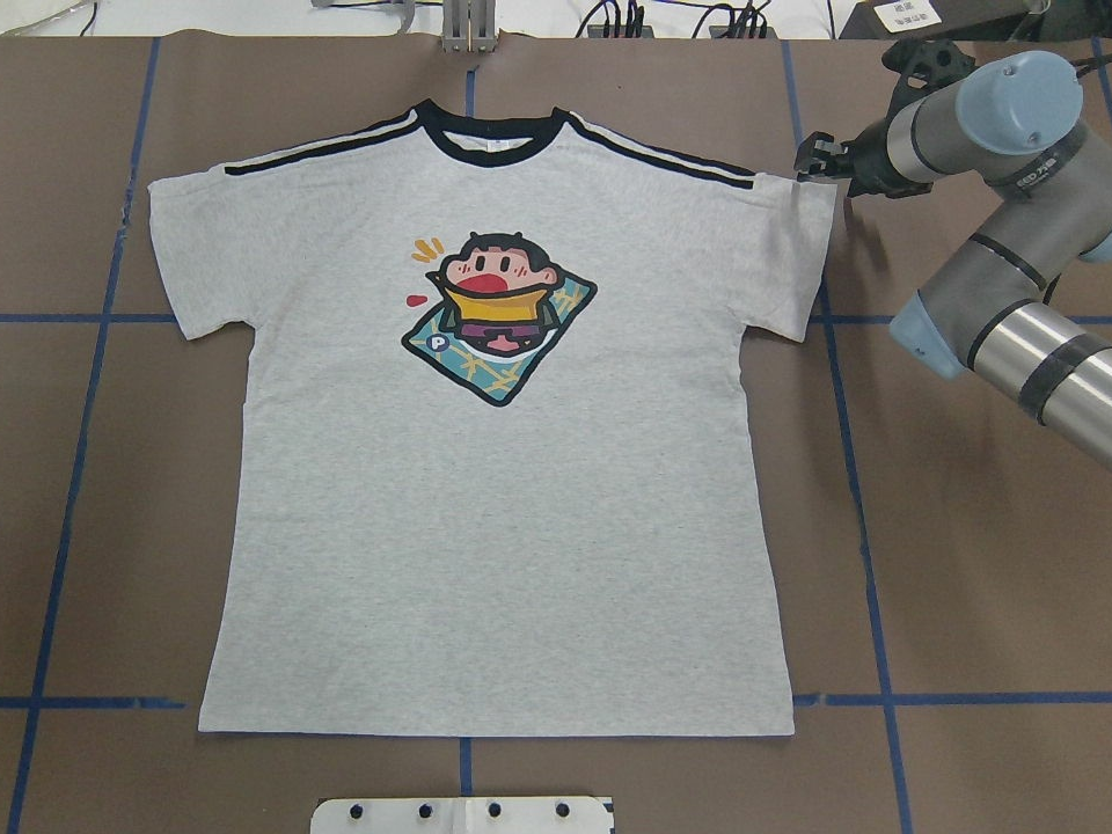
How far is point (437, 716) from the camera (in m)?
0.747
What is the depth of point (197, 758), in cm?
73.7
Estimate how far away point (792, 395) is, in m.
0.870
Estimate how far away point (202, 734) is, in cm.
74.0
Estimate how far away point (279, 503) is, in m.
0.821
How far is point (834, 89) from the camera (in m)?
1.020
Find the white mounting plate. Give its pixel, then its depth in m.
(396, 814), 0.708 m
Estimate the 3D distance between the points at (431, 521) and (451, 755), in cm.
21.9
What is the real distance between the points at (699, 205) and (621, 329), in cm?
18.9
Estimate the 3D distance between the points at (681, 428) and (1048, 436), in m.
0.390
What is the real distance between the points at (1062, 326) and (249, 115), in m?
0.880
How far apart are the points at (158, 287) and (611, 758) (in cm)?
68.2
